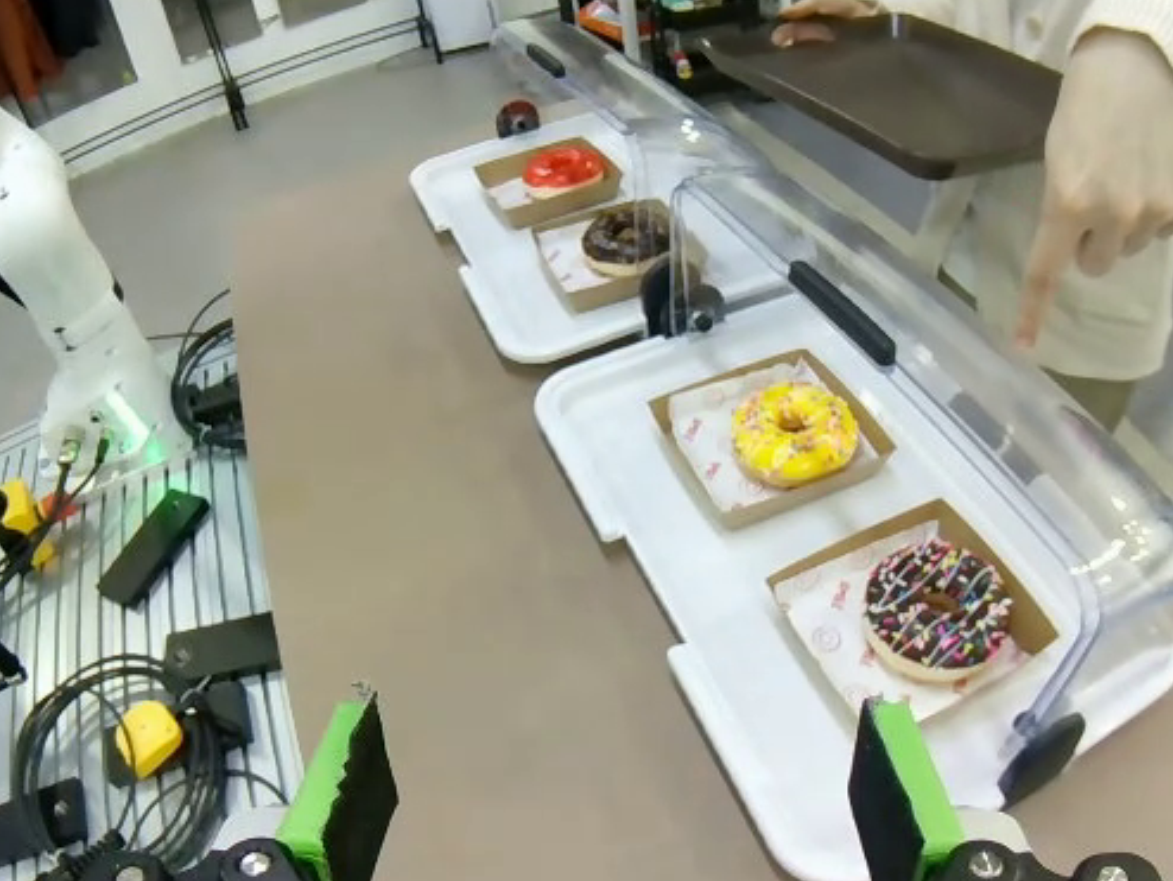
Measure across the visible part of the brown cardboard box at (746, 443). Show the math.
Actual size ≈ 14.6 cm
Edge pixels: (682, 469), (857, 401)
Size in pixels = √((857 - 682)² + (469 - 401)²) = 188 px
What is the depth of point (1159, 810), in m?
0.41
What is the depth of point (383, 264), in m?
0.92
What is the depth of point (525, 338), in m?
0.78
